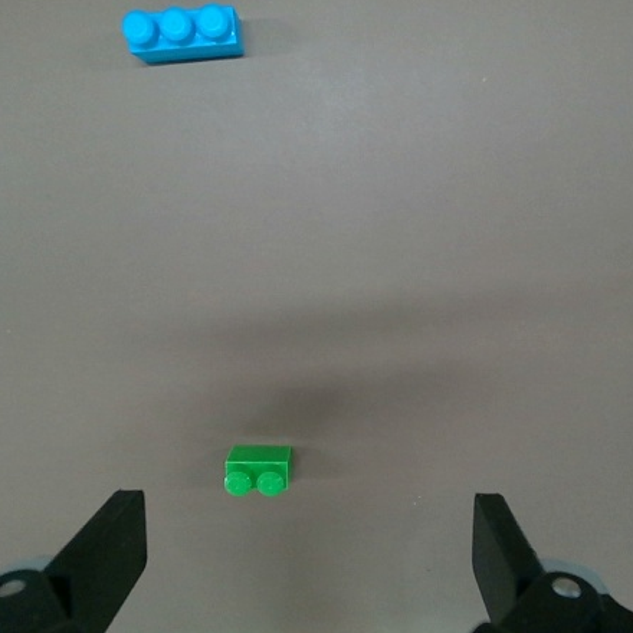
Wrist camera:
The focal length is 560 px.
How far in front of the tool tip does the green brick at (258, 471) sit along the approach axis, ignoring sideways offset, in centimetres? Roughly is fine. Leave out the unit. 38
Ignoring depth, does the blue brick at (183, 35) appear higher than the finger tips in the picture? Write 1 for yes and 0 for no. 1
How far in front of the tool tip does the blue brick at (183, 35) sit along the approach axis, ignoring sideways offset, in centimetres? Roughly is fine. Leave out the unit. 32
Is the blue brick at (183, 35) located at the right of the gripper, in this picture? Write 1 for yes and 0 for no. 0
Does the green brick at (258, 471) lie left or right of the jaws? left
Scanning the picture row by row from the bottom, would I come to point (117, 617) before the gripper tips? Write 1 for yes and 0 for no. 1
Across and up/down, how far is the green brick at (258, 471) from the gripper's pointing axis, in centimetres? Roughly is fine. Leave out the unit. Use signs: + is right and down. -8, 15
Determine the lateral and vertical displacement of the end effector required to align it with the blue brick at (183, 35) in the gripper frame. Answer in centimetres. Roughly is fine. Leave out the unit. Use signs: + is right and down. -13, -25
